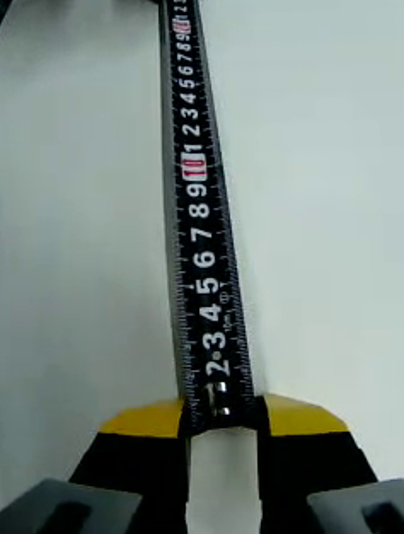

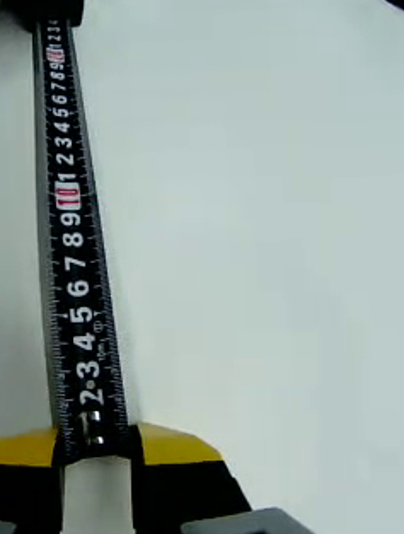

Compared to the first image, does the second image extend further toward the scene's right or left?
right
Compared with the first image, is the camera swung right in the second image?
yes
